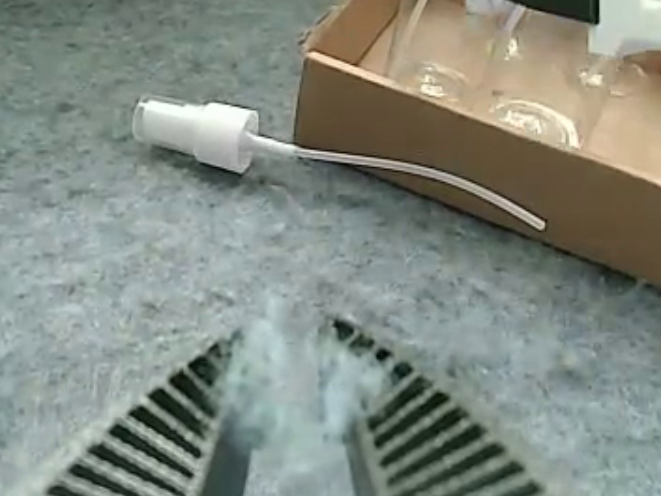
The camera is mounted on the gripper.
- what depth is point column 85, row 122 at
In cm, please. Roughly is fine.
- Somewhere near 31 cm.
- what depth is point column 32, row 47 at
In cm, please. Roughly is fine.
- Somewhere near 34 cm.
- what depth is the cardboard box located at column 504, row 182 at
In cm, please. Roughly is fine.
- Somewhere near 29 cm.
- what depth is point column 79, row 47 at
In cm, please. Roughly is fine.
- Somewhere near 35 cm.
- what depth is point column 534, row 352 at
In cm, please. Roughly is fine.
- Somewhere near 27 cm.
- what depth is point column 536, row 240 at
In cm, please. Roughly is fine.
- Somewhere near 30 cm.
